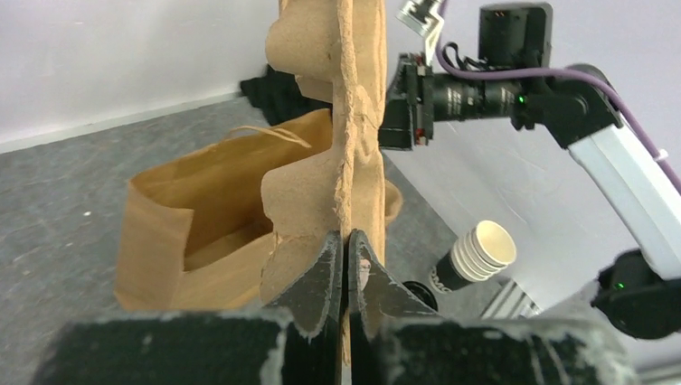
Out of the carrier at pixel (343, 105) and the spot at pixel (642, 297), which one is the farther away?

the spot at pixel (642, 297)

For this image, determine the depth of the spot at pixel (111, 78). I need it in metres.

0.670 m

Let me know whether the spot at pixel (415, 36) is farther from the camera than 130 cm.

no

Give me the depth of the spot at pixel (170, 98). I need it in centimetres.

79.5 cm

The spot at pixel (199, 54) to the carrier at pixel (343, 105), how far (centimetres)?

69.6 cm

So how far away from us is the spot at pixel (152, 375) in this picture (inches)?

1.2 in

